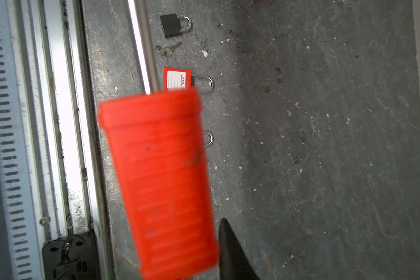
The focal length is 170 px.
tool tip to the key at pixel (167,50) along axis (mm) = 262
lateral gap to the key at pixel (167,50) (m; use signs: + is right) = -0.056
